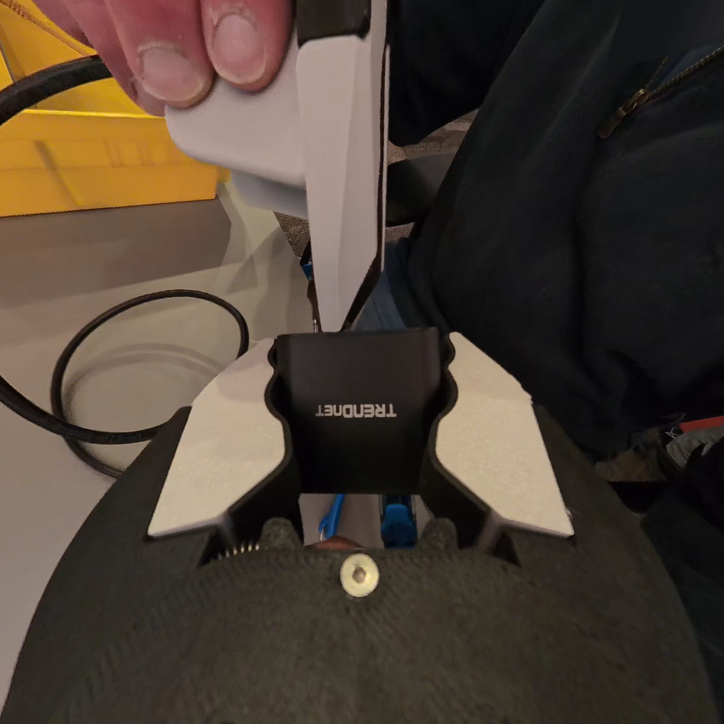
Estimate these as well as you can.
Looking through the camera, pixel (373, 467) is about 9.5 cm away.
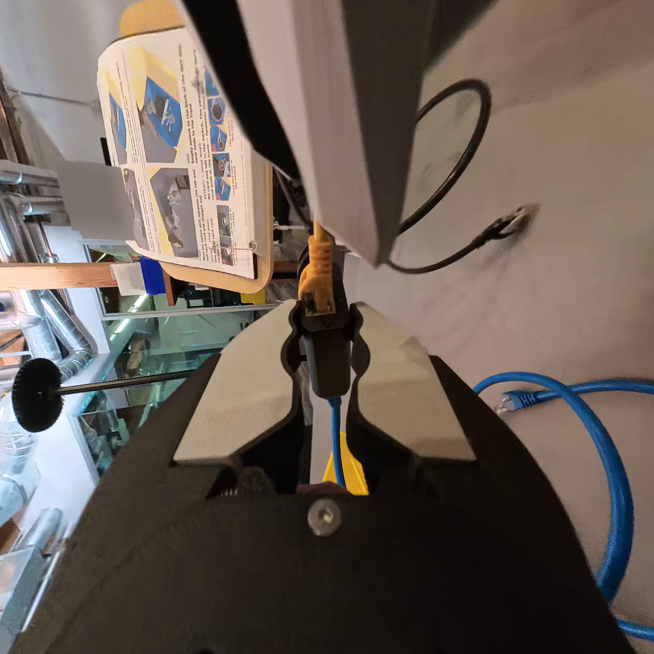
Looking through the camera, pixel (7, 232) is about 221.0 cm away.
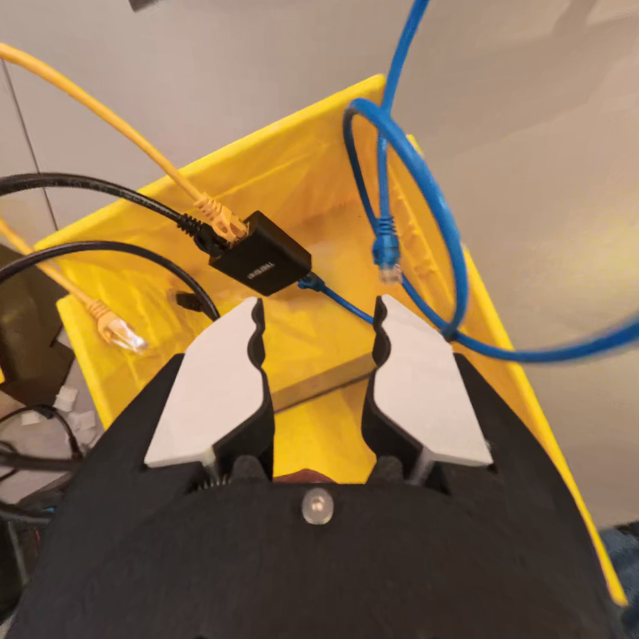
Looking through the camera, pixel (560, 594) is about 4.2 cm away.
